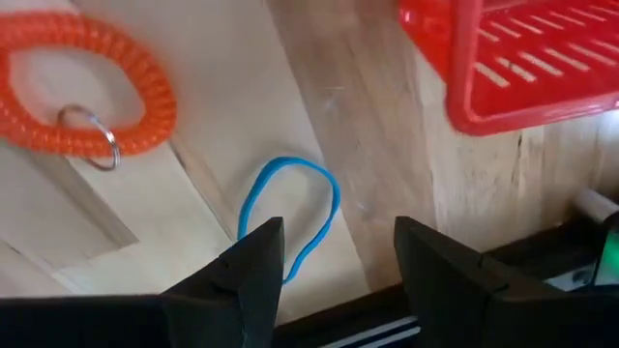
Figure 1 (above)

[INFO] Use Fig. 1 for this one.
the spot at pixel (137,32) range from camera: 10.2 cm.
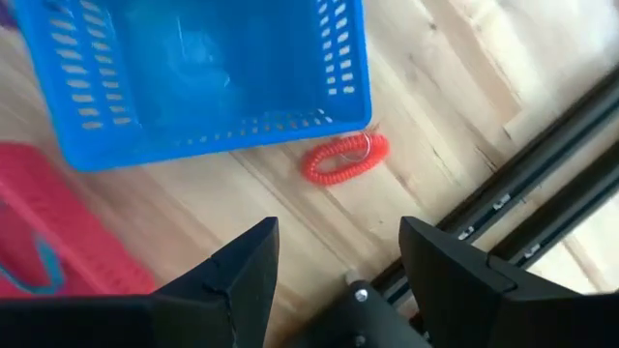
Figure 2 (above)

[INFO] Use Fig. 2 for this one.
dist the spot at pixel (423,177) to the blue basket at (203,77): 17.4 cm.
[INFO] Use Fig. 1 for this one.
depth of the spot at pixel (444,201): 16.4 cm.
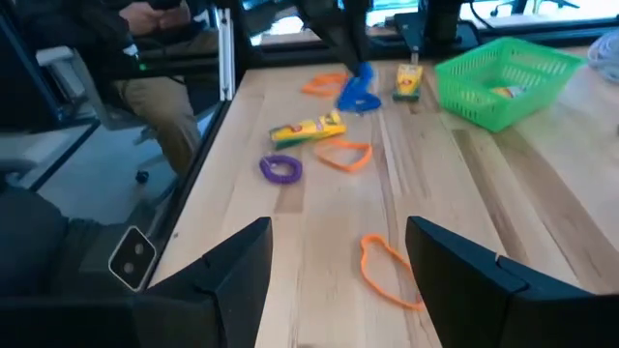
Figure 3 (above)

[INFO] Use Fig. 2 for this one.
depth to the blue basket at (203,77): 20.0 cm.
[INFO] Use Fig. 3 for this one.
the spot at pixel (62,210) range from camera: 154.6 cm.
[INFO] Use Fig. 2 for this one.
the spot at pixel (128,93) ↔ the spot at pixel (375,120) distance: 16.4 cm.
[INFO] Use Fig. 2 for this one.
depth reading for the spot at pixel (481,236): 26.0 cm.
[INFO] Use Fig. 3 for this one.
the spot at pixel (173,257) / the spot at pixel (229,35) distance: 38.5 cm.
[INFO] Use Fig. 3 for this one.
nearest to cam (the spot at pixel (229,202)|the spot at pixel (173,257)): The spot at pixel (173,257).
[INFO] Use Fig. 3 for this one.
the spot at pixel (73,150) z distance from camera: 193.1 cm.
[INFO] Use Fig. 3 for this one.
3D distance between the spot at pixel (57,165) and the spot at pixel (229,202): 206.3 cm.
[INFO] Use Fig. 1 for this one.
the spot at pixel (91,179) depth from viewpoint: 12.5 cm.
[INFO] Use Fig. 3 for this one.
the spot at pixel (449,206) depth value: 31.0 cm.
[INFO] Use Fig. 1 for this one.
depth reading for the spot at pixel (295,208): 15.1 cm.
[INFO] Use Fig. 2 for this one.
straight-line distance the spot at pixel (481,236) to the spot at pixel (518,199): 4.2 cm.
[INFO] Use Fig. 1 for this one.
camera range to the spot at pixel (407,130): 13.8 cm.
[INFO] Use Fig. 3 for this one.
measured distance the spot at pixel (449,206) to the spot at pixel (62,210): 187.2 cm.
